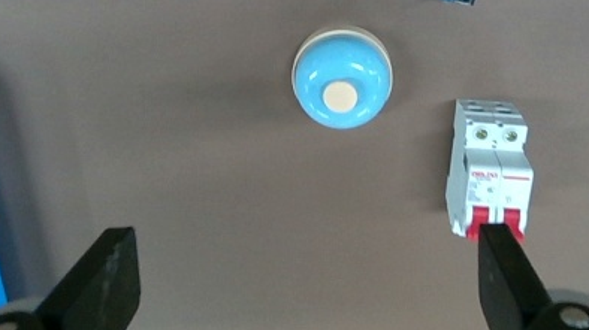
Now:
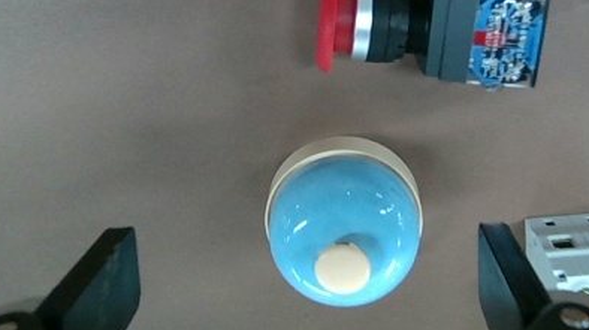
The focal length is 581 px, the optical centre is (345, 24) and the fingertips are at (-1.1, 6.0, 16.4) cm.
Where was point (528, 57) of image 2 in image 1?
out of view
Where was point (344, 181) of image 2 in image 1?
[348, 47]
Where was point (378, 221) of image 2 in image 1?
[366, 76]
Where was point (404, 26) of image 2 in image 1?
out of view
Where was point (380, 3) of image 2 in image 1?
out of view
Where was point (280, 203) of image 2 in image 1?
[306, 55]
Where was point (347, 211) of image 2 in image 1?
[348, 65]
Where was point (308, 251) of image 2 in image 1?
[319, 84]
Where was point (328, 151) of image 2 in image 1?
[340, 30]
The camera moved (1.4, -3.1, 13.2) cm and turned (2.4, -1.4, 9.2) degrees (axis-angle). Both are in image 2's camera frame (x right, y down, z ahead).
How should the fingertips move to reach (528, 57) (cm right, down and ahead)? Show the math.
In image 1: out of view, so can't triangulate
Depth ~ 19.9 cm
Right of the camera = (x - centre x) * depth / focal length = (528 - 345) * 19.9 / 581 = 6.3 cm
Down from the camera = (y - centre y) * depth / focal length = (57 - 24) * 19.9 / 581 = 1.1 cm
From the fingertips = (right, down, depth) - fingertips = (6.3, 1.1, 19.9) - (-1.1, 6.0, 16.4) = (7.4, -4.9, 3.5) cm
Is that point where the fingertips would close? no
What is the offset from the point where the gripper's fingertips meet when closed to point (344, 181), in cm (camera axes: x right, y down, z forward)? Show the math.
In image 1: (348, 47)
Lens distortion: small
Corrected for the turn = (348, 47) rotated by (-2.4, 1.4, -9.2) degrees = (368, 69)
Shift in y = 69 - 181 = -112 px
Pixels from centre = 69 - 24 = 45 px
Depth = (focal length * move down - pixels from centre * move ahead) / shift = (581 * (-3.1) - 45 * 13.2) / (-112) = (-1801.1 - 594) / (-112) = -2395.1 / (-112) = 21.4 cm
Right of the camera = (x - centre x) * depth / focal length = (344 - 345) * 21.4 / 581 = 0.0 cm
Down from the camera = (y - centre y) * depth / focal length = (181 - 24) * 21.4 / 581 = 5.8 cm
From the fingertips = (right, down, depth) - fingertips = (0.0, 5.8, 21.4) - (-1.1, 6.0, 16.4) = (1.1, -0.2, 5.0) cm
Is that point where the fingertips would close? no
